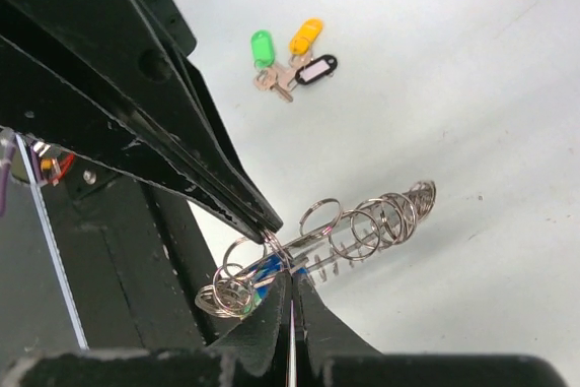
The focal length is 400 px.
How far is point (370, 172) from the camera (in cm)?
38.2
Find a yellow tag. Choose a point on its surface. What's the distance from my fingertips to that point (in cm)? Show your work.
Where the fingertips would meet: at (293, 280), depth ≈ 14.9 cm
Yellow tag: at (306, 35), depth ≈ 42.3 cm
Forward = object depth - fingertip depth = 42.3 - 14.9 = 27.4 cm
Right of the fingertips ≈ 1.2 cm
Down from the fingertips ≈ -23.1 cm
Total distance = sqrt(forward^2 + right^2 + down^2) = sqrt(27.4^2 + 1.2^2 + (-23.1)^2) = 35.9 cm
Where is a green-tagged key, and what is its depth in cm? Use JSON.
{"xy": [262, 40], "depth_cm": 43.6}
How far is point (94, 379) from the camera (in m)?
0.03
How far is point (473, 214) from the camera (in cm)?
35.2
